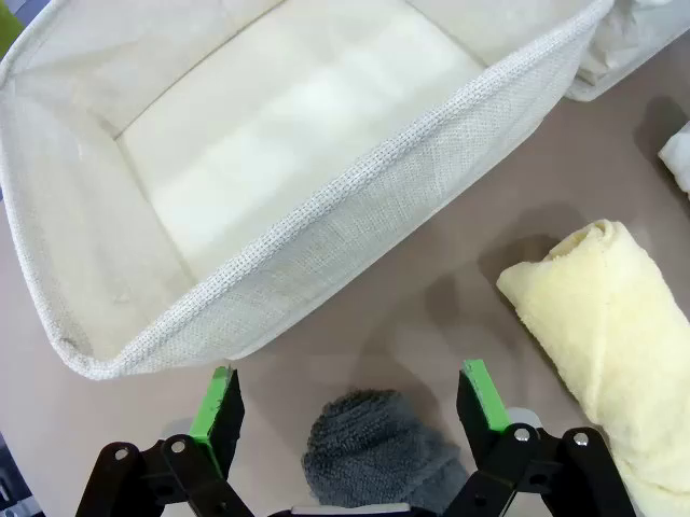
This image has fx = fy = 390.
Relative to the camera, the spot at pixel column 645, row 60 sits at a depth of 22.5 cm.
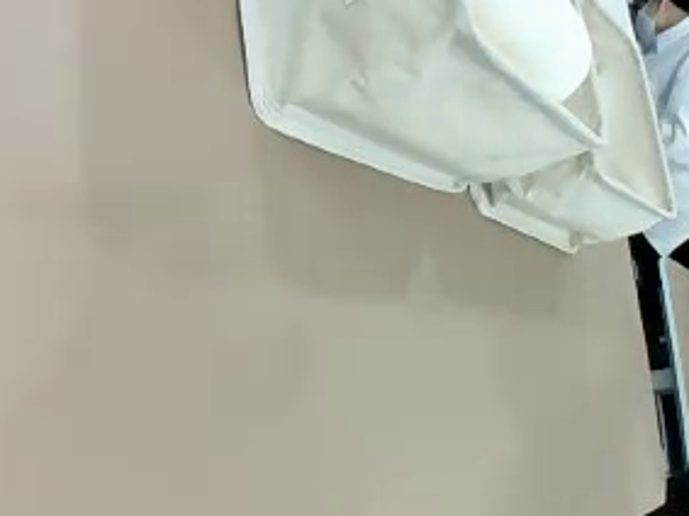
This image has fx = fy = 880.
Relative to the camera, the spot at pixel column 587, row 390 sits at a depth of 91.9 cm.
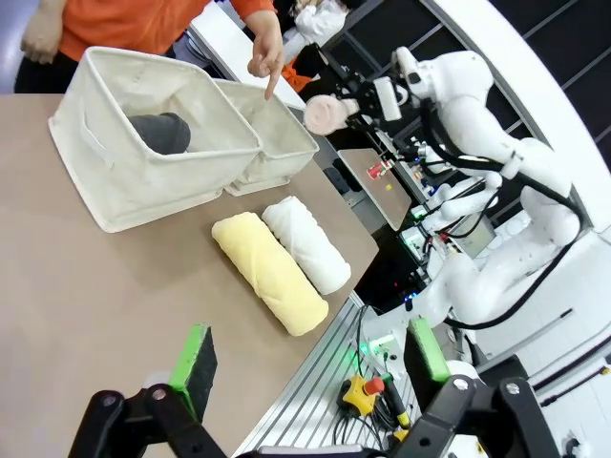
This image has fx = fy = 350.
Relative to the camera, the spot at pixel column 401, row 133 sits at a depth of 423.5 cm.
